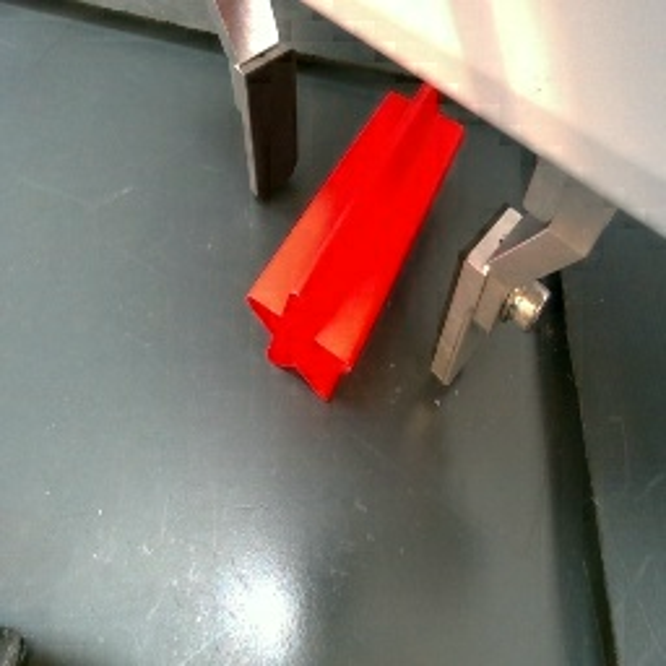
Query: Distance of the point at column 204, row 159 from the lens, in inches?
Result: Close to 7 inches.
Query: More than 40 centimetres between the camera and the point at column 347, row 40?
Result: No.
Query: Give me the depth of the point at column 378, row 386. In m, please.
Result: That's 0.13 metres.
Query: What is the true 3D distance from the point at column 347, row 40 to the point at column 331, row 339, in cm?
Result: Close to 14 centimetres.
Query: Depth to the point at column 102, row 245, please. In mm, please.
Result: That's 153 millimetres.
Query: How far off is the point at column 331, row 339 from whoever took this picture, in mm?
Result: Estimated at 114 millimetres.
